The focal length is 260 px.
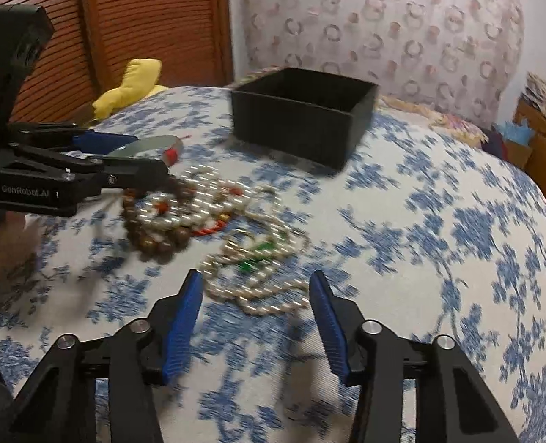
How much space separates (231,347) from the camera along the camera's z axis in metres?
0.126

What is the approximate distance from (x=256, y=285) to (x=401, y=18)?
212.2 cm

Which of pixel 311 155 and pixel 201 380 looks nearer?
pixel 201 380

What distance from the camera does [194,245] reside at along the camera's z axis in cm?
17.4

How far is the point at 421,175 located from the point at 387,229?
0.313 feet

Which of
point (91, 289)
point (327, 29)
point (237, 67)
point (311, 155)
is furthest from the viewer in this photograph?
point (237, 67)

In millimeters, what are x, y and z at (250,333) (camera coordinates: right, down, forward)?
(-12, 61, 132)

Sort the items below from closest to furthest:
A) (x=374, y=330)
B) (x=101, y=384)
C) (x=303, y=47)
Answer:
(x=374, y=330), (x=101, y=384), (x=303, y=47)

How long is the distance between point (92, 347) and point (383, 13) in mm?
2193

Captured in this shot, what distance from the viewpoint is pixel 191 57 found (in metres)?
1.022

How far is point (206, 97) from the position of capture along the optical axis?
1.265ft

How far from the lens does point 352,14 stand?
56.48 inches

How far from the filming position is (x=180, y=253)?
16.9cm

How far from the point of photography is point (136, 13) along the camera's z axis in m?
0.642

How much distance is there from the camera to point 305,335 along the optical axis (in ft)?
0.429

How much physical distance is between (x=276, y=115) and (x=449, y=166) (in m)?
0.205

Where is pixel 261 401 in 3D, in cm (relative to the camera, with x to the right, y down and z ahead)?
(-0.4, 8.8, 10.6)

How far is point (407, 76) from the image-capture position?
1.586m

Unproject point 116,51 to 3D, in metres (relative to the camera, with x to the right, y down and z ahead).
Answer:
(-0.552, -0.613, 0.662)

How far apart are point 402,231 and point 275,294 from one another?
108 millimetres

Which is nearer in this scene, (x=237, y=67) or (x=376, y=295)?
(x=376, y=295)

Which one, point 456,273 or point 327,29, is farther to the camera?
point 327,29

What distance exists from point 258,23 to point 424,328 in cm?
240.3
